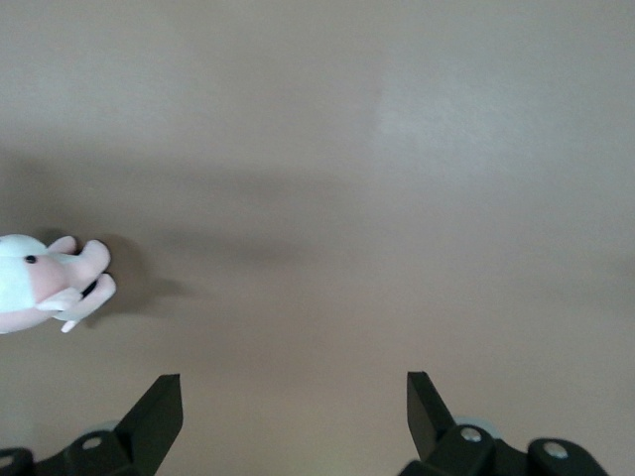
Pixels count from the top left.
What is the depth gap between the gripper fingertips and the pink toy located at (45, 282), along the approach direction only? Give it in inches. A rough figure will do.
11
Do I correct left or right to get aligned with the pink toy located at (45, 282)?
left
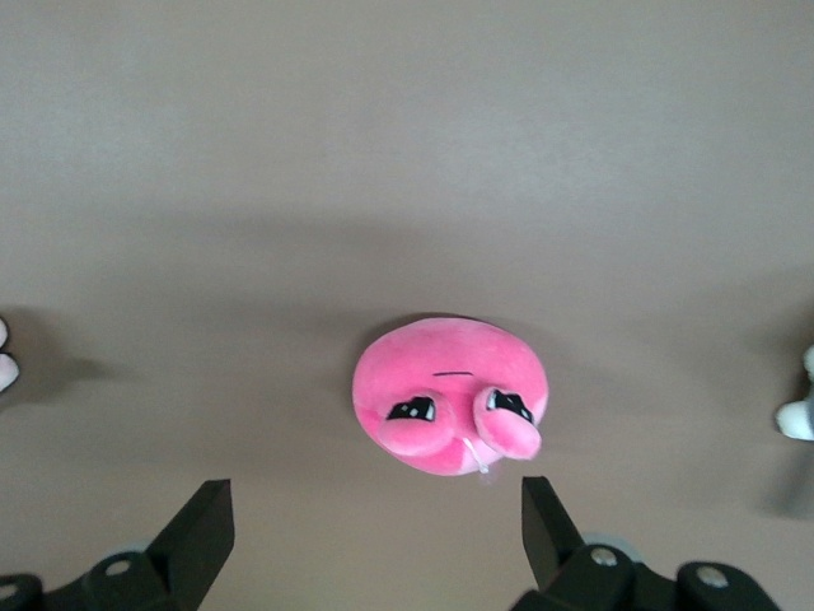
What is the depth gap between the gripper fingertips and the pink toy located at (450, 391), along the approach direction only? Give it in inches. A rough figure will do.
10
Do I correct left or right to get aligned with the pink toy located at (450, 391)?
right
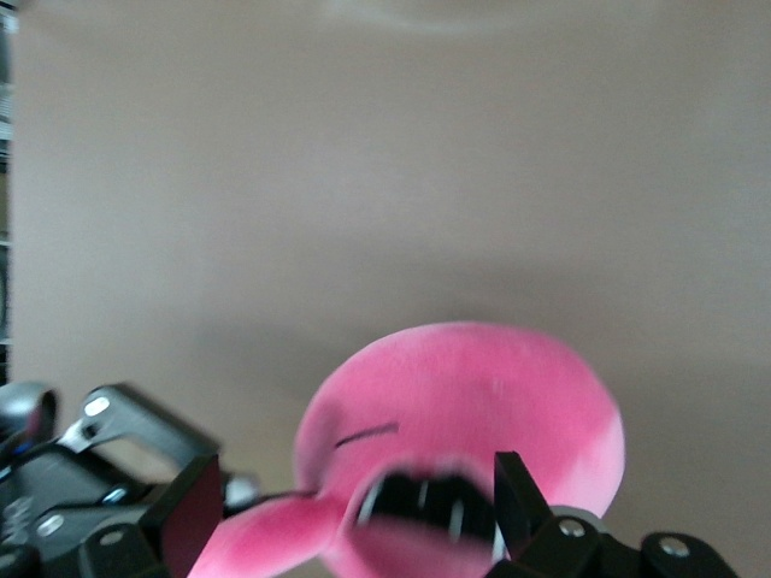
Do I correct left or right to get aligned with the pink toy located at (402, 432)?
right
